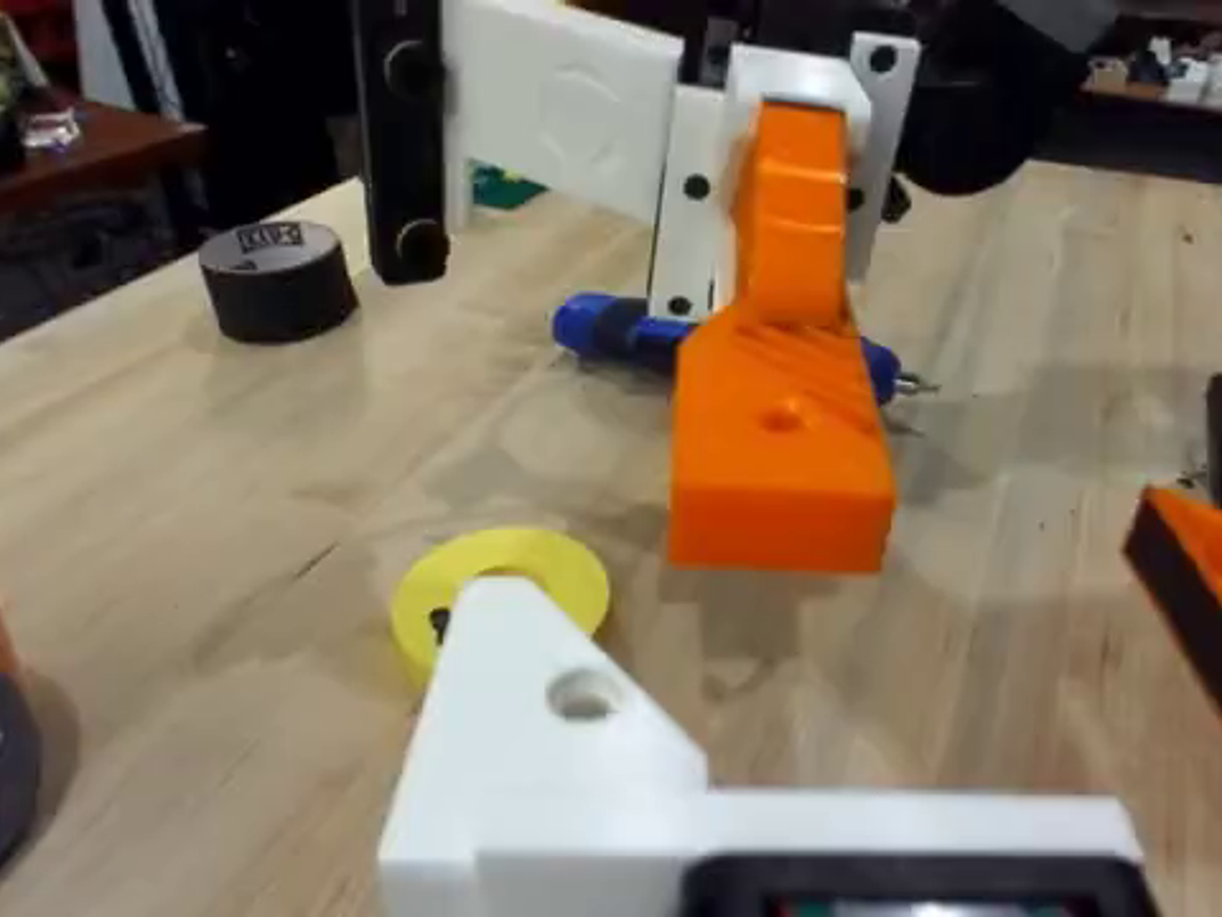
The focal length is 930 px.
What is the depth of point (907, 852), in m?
0.10
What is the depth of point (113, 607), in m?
0.40
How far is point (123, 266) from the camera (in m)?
2.85
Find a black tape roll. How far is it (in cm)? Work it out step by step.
Pixel: (276, 263)
Edge pixels: (213, 300), (345, 261)
Size in pixels = √((345 - 213)² + (300 - 261)²) = 138 px
True size ≈ 8.2 cm
Depth = focal length × true size / size in pixels = 930 × 8.2 / 138 = 55.3 cm
